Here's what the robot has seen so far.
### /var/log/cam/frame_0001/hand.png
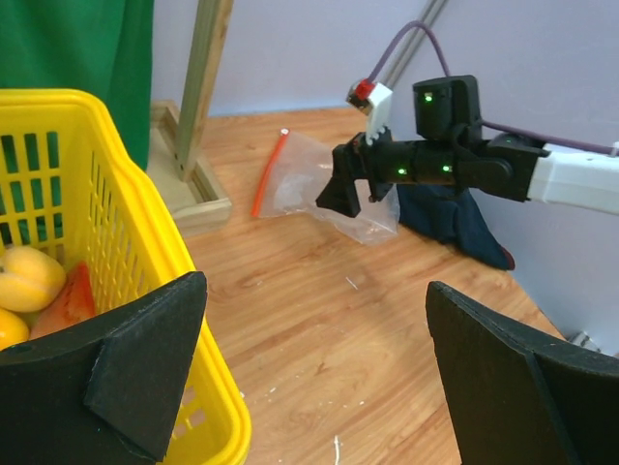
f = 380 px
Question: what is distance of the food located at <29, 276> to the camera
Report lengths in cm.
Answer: 36.2

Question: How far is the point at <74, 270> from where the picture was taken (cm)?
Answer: 41.5

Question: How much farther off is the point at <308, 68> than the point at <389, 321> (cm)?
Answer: 19.1

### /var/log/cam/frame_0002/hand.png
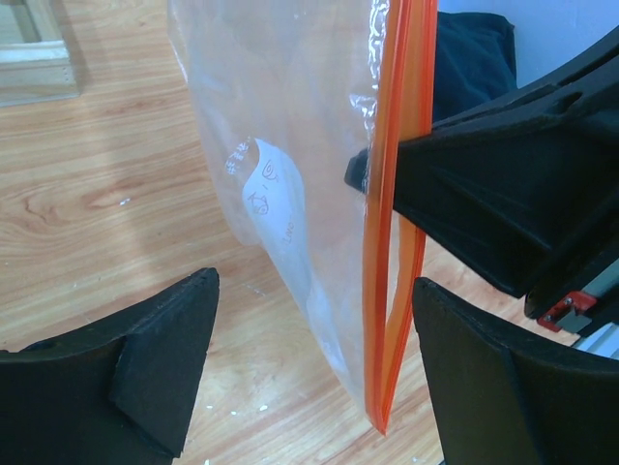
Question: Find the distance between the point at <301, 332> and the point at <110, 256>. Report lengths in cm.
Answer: 18.1

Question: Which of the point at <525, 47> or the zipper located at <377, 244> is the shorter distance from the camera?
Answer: zipper located at <377, 244>

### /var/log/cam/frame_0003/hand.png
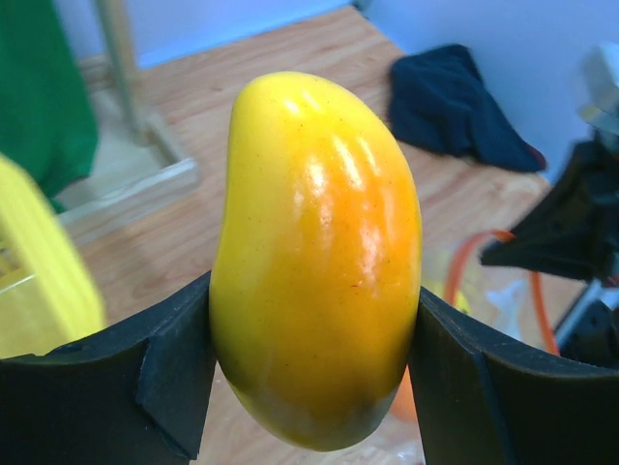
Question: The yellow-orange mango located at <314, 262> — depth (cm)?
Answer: 9.5

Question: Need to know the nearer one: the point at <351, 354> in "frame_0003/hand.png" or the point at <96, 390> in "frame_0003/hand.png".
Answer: point at <96, 390> in "frame_0003/hand.png"

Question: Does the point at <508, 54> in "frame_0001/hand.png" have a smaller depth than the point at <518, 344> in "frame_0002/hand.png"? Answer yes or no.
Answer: No.

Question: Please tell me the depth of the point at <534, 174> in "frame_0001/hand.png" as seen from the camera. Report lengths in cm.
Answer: 38.4

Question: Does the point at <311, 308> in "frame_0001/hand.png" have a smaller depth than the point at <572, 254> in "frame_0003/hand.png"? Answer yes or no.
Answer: No.

